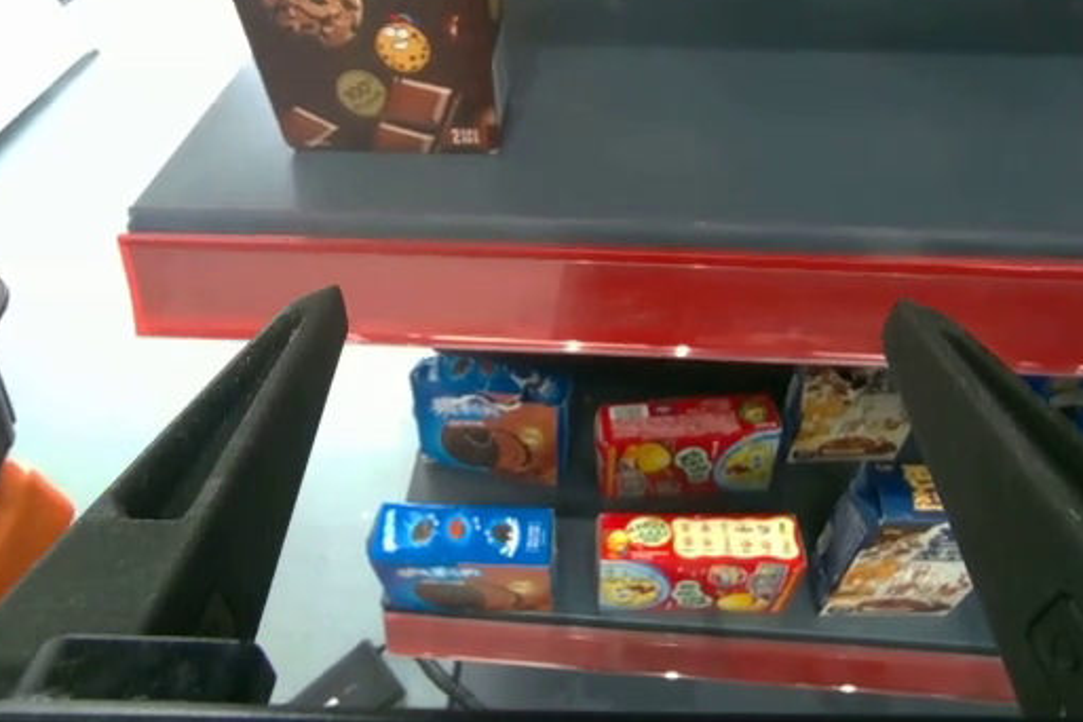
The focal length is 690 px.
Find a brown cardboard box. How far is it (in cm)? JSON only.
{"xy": [374, 39], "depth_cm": 24.1}
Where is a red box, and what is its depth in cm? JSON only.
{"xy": [682, 560], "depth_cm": 49.0}
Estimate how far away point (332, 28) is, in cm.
24.0
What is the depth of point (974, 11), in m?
0.348
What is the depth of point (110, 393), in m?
1.370
